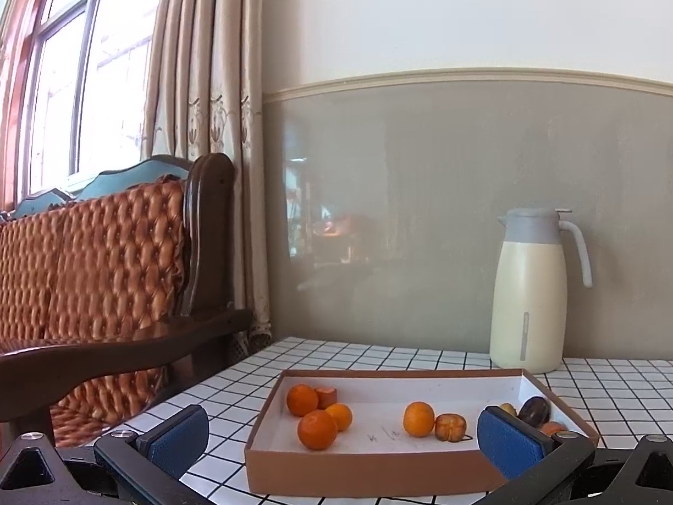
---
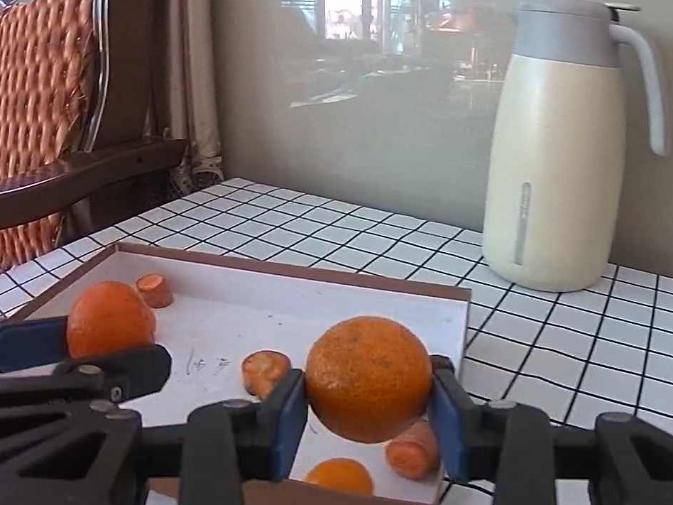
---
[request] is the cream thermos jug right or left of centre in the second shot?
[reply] Right.
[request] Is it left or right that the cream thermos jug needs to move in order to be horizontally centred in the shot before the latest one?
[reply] Left.
